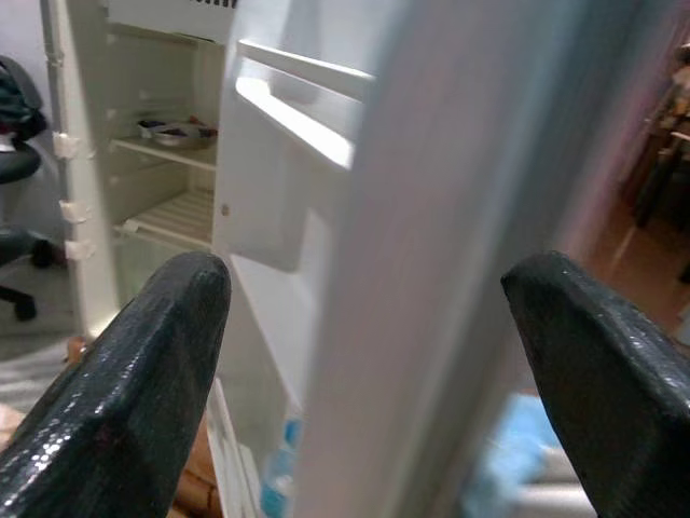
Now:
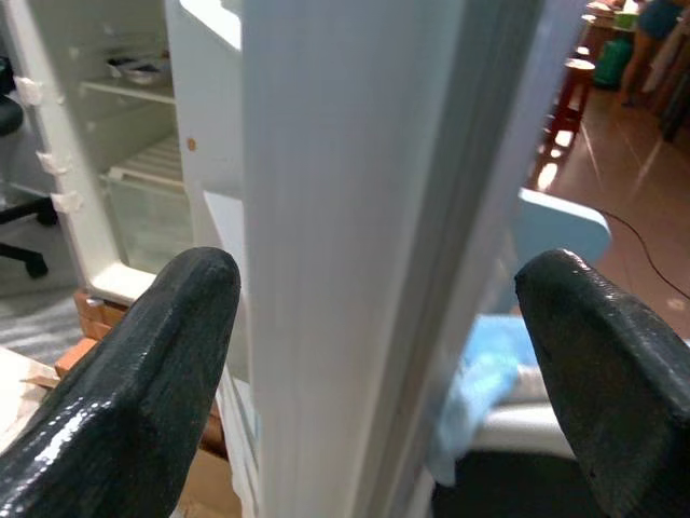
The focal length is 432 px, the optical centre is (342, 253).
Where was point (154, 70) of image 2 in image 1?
[182, 134]
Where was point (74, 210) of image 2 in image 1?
[85, 258]
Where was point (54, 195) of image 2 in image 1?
[68, 243]
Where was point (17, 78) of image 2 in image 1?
[56, 133]
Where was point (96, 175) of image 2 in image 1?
[111, 226]
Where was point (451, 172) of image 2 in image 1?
hidden
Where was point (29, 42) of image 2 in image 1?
[74, 103]
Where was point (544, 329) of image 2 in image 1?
on the gripper
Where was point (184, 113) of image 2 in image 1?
[224, 182]
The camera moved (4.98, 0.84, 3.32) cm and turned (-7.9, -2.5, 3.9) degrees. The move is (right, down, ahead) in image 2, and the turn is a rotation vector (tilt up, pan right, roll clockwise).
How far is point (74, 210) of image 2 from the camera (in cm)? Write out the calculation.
Same point in image 1: (85, 258)
Lens distortion: small
Without the rotation = (85, 258) rotated by (7.9, 2.5, -3.9) degrees = (108, 215)
Parallax in x = 108 - 74 = 34 px
Pixels from centre = 108 - 342 = -234 px
Depth = (focal length * move right - pixels from centre * move ahead) / parallax = (432 * 4.98 - (-234) * 3.32) / 34 = (2151.36 - (-776.88)) / 34 = 2928.24 / 34 = 86.1 cm
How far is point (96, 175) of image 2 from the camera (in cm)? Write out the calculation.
Same point in image 1: (111, 226)
Lens distortion: small
Without the rotation = (111, 226) rotated by (7.9, 2.5, -3.9) degrees = (128, 182)
Parallax in x = 128 - 96 = 32 px
Pixels from centre = 128 - 342 = -214 px
Depth = (focal length * move right - pixels from centre * move ahead) / parallax = (432 * 4.98 - (-214) * 3.32) / 32 = (2151.36 - (-710.48)) / 32 = 2861.84 / 32 = 89.4 cm
